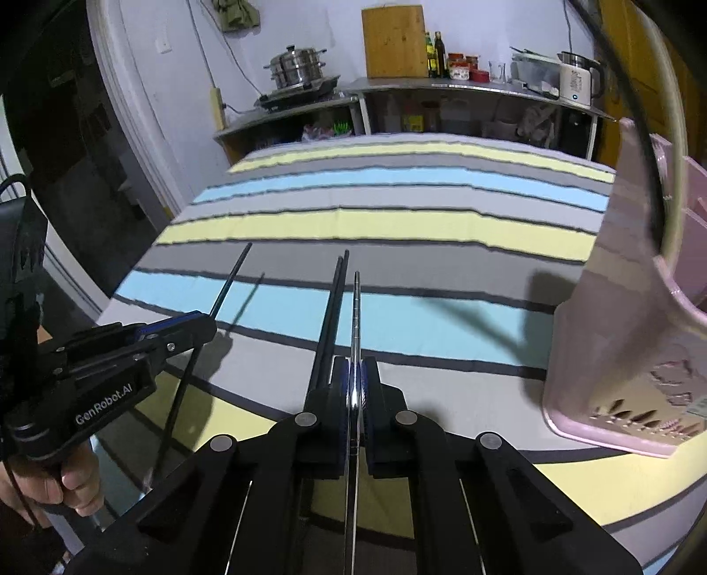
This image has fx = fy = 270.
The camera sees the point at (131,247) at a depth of 1976 mm.
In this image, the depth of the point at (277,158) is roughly 437 mm.
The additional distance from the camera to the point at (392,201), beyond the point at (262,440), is 196 mm.
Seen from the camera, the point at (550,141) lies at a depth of 949 mm.
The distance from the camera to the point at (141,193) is 1432 mm.
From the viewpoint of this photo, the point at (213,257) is 270 mm away.
